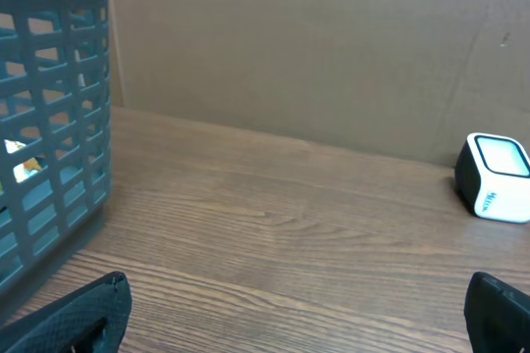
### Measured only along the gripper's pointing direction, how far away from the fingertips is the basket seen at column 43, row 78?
Around 6 in.

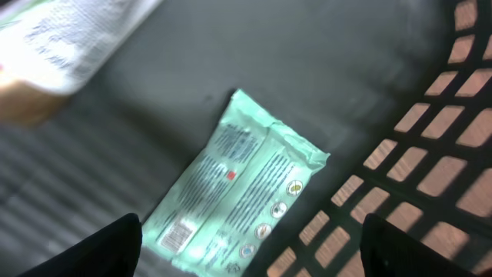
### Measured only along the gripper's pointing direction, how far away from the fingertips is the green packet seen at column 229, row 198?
Around 3 in.

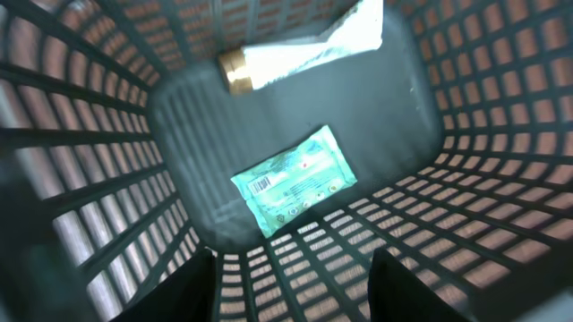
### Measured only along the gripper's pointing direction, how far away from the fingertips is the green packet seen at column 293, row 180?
Around 10 in.

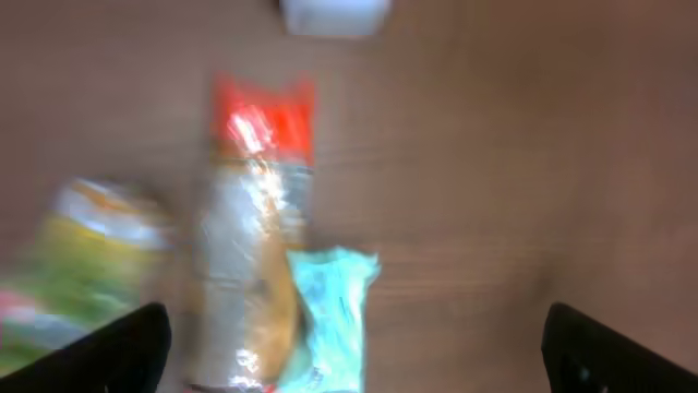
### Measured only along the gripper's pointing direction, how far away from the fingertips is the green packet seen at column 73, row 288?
Around 4 in.

